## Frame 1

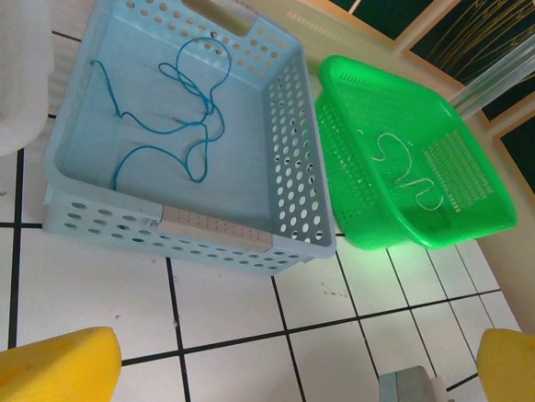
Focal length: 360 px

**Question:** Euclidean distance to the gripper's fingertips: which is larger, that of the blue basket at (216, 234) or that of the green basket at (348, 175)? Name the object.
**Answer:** The green basket

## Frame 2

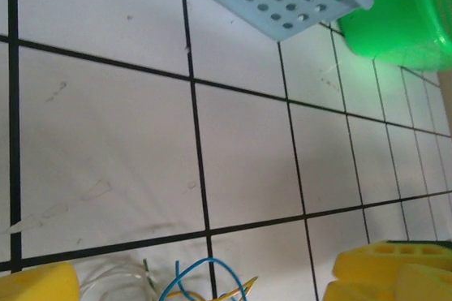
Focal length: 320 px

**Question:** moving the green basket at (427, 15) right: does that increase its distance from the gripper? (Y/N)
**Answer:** Y

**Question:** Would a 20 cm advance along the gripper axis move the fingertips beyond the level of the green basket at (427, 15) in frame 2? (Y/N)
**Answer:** N

